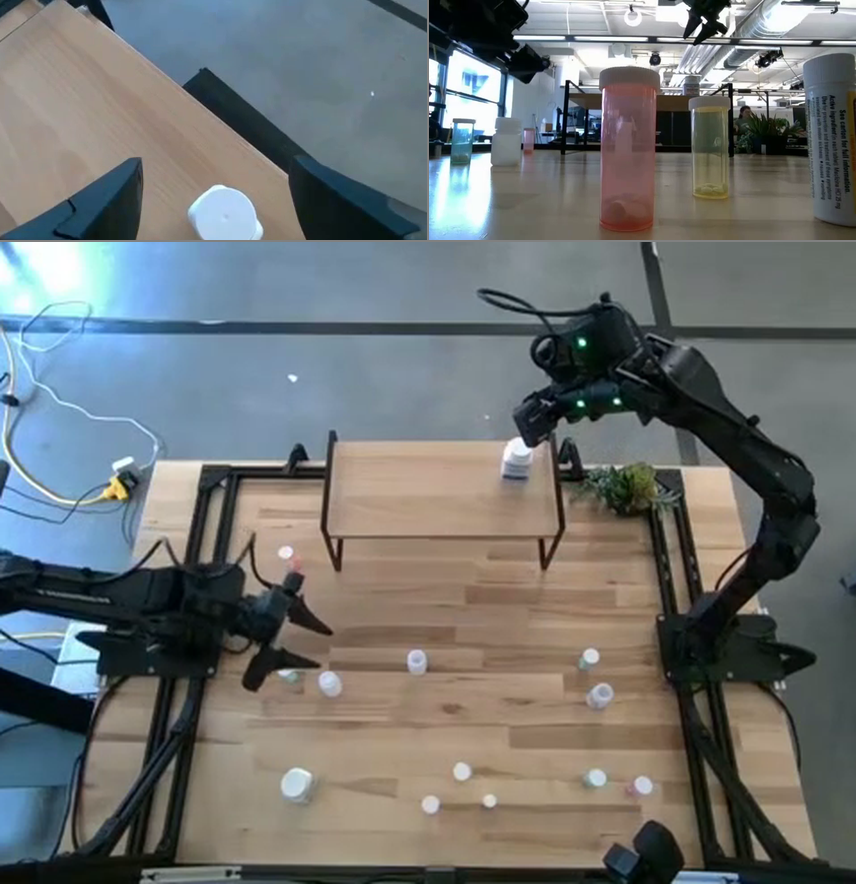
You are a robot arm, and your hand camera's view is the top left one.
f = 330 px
<question>Left or right of the claw is the white round-capped bottle at [225, 223]?</question>
<answer>Right</answer>
<question>Tell me how much farther the gripper must advance to line up with the white round-capped bottle at [225, 223]. Use millimetres.</question>
<answer>73 millimetres</answer>
<question>What vertical offset, in the gripper frame, lies between the white round-capped bottle at [225, 223] and the gripper's approach axis, in millimetres?</question>
<answer>Down 81 millimetres</answer>
